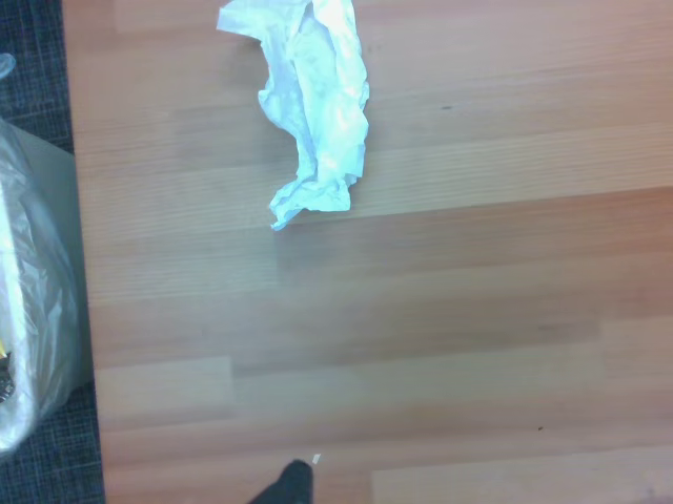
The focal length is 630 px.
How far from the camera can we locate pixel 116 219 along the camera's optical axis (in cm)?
40.8

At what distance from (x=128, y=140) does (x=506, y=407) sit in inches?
11.68

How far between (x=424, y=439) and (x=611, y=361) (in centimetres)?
12.9

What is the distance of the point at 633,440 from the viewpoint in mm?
404

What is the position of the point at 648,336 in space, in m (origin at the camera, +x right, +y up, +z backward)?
(0.193, -0.052, -0.404)

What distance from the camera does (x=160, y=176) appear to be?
407 mm

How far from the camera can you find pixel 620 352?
1.327ft

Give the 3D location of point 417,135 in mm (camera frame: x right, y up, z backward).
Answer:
(47, 77, -405)

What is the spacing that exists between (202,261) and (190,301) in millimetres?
27

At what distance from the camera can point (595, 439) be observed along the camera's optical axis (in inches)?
15.90

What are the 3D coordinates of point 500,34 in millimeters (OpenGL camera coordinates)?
(99, 142, -406)

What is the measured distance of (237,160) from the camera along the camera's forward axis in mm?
407

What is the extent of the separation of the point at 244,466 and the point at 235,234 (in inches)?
5.90

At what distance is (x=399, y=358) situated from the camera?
40.6 cm

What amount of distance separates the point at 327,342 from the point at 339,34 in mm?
194

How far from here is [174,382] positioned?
40.9 cm

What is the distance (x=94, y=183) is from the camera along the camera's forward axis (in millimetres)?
408

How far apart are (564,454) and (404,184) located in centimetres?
20.0
